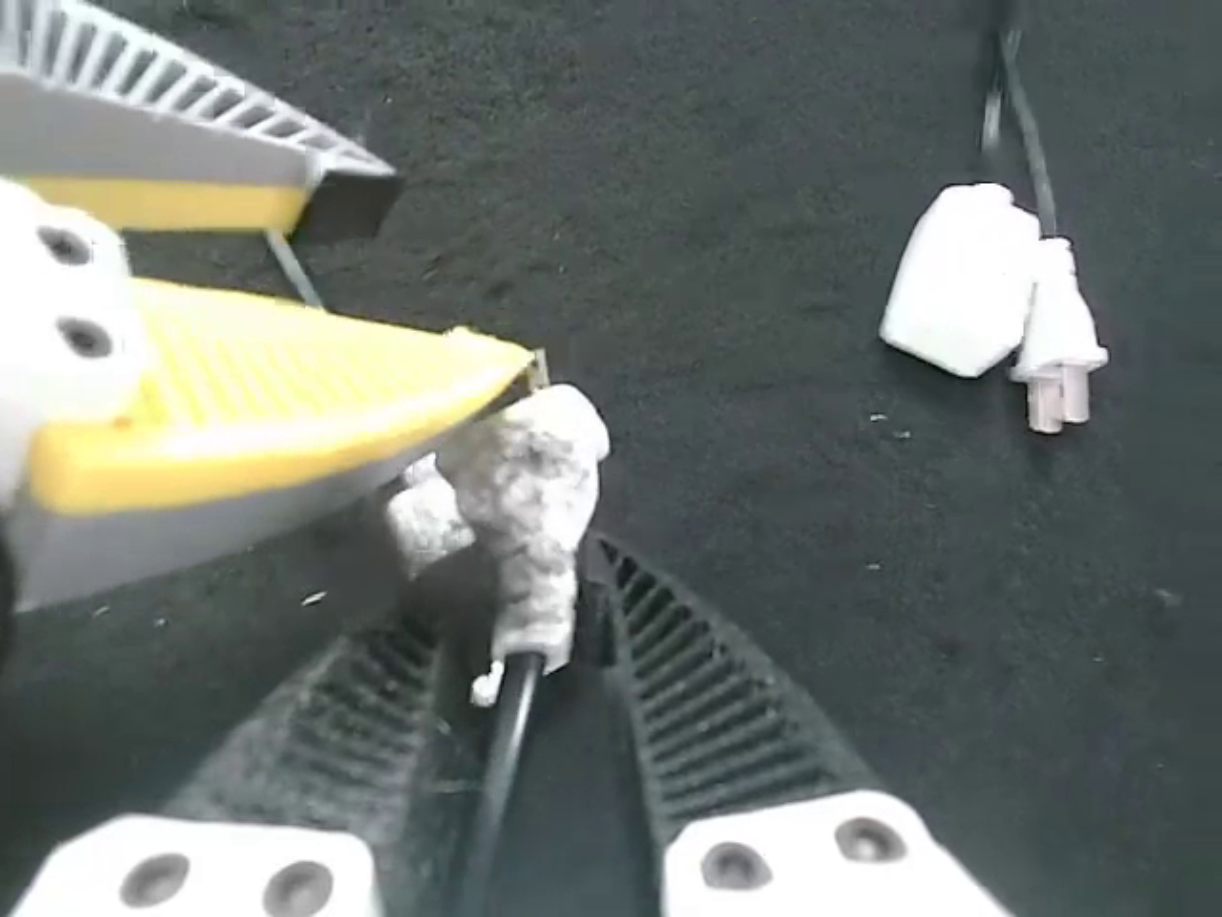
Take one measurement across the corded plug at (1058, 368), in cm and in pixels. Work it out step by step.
Real span ≈ 4.2 cm
Edge pixels: (1045, 433), (1077, 282)
Apparent span = √((1077 - 1045)² + (433 - 282)²) = 154 px
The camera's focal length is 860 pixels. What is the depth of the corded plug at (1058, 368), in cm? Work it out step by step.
Distance from the camera = focal length × real span / apparent span = 860 × 4.2 / 154 = 23.5 cm
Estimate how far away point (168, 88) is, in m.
0.133
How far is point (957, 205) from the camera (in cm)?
24.5
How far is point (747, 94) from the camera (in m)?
0.267
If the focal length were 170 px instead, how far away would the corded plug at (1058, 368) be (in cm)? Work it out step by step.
Distance from the camera = focal length × real span / apparent span = 170 × 4.2 / 154 = 4.6 cm
